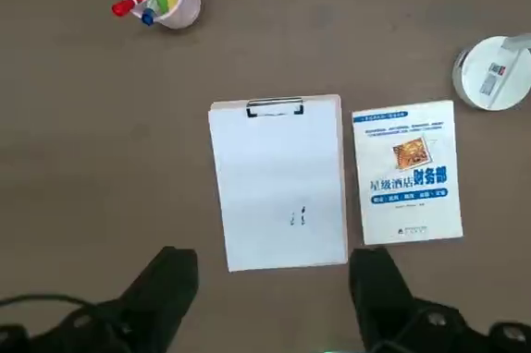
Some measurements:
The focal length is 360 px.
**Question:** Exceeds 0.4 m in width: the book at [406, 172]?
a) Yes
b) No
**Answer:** b)

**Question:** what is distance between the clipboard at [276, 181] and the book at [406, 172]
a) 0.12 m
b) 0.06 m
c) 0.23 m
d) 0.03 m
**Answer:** c)

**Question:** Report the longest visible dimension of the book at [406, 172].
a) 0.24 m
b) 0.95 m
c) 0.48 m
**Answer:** a)

